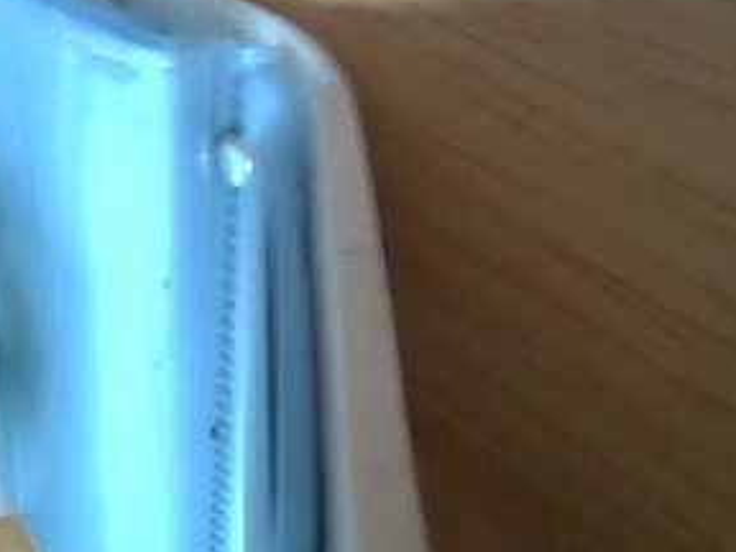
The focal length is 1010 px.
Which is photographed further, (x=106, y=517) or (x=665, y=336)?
(x=106, y=517)

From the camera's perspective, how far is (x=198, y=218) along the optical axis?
0.101 metres

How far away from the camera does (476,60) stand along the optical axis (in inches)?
3.31

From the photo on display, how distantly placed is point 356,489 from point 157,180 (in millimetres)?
44

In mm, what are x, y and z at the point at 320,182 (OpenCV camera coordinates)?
(-4, -8, 87)

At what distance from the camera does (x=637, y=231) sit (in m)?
0.078

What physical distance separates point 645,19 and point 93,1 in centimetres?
6.3

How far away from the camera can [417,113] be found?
0.295 ft

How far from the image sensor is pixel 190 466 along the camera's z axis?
0.114m

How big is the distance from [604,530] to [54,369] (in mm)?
74

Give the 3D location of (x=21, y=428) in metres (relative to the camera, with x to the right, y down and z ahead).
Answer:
(-0.052, 0.023, 0.147)

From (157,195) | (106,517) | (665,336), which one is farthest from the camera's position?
(106,517)

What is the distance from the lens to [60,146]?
11.0 centimetres

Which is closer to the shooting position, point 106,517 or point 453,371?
point 453,371

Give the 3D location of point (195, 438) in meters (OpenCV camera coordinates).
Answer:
(-0.020, 0.018, 0.112)

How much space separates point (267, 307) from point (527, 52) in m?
0.035

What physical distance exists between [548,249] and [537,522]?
27mm

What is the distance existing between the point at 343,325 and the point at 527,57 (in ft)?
0.084

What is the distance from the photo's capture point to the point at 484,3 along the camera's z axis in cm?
8.2

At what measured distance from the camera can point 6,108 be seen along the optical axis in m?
0.120

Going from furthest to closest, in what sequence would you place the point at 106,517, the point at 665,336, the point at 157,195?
the point at 106,517
the point at 157,195
the point at 665,336

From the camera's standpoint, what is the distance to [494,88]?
84mm
